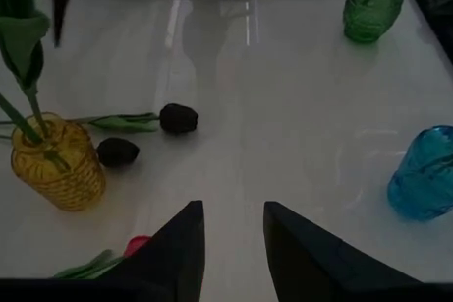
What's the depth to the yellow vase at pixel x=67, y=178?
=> 11 inches from the camera.
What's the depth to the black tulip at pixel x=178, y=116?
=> 15 inches from the camera.
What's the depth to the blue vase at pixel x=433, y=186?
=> 11 inches from the camera.
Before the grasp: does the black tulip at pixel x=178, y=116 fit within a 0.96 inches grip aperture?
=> Nope
